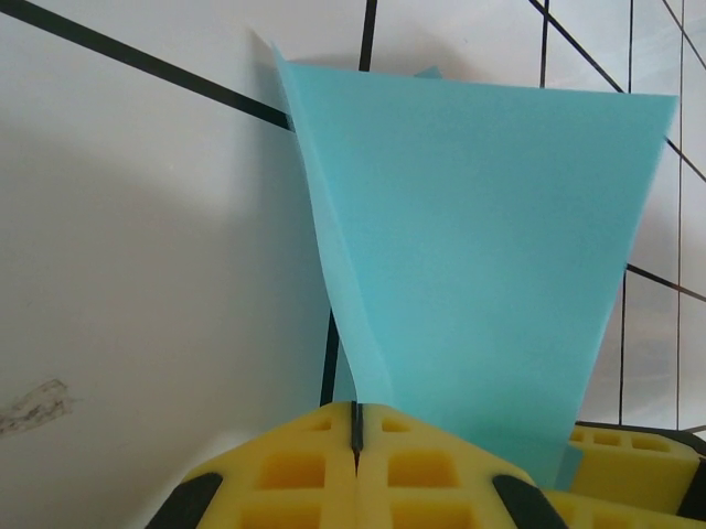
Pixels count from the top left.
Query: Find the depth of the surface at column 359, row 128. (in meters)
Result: 0.115 m
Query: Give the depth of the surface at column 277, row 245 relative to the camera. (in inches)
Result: 4.2 in
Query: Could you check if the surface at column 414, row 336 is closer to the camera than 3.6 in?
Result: no
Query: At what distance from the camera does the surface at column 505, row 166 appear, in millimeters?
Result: 113 mm
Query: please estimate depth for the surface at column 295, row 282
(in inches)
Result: 4.4 in
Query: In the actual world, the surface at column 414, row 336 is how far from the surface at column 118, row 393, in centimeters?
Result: 7.2 cm
